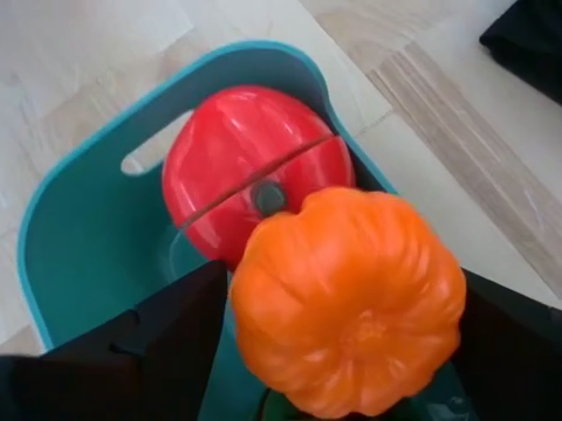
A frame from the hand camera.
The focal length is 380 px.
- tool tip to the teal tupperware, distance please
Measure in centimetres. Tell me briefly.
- About 7.6cm from the teal tupperware.
